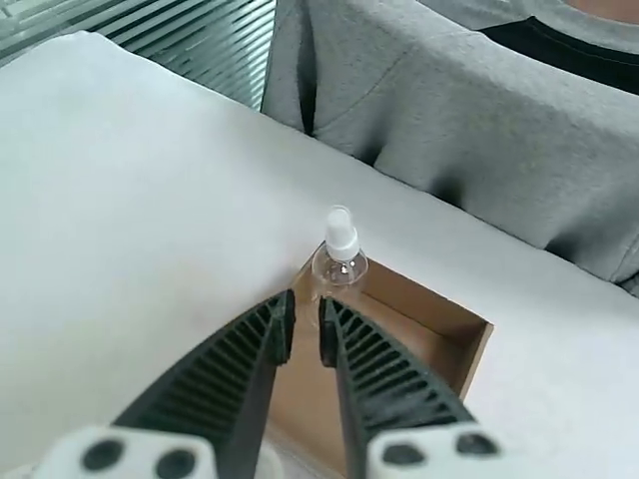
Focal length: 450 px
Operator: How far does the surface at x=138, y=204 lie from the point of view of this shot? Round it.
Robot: Approximately 47 cm.
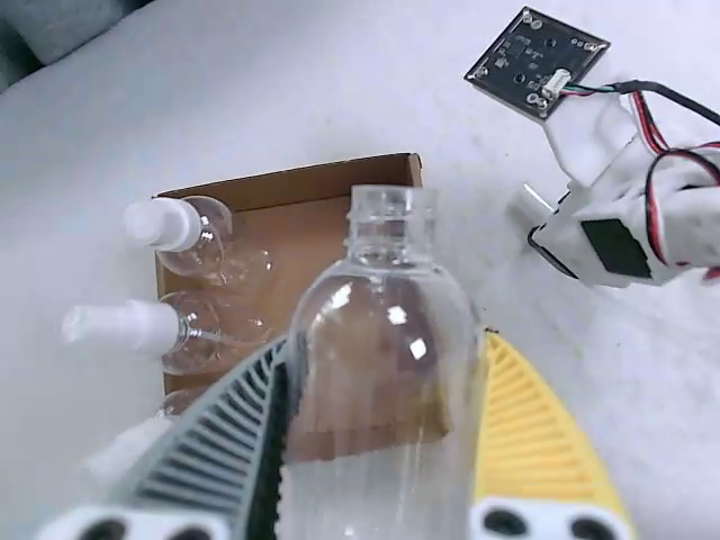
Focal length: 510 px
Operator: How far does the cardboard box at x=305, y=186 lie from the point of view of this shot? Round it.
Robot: Approximately 34 cm.
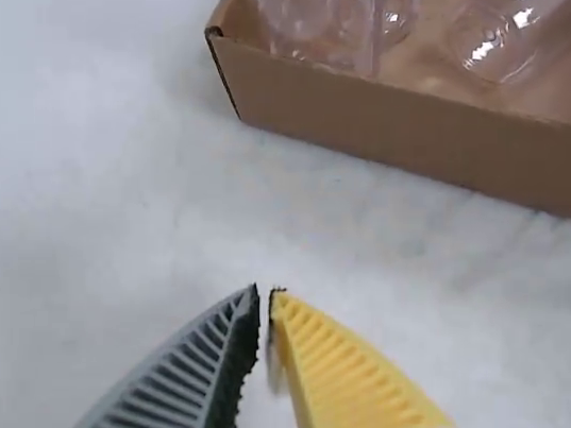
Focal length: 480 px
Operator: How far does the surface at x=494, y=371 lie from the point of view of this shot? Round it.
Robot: Approximately 15 cm.
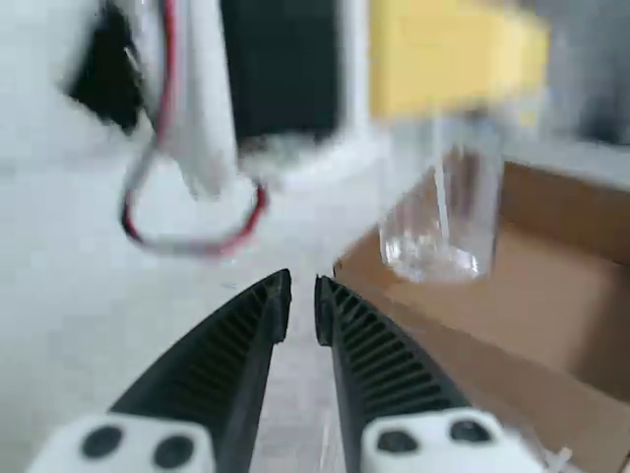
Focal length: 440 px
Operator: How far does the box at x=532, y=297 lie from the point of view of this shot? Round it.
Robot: Approximately 31 cm.
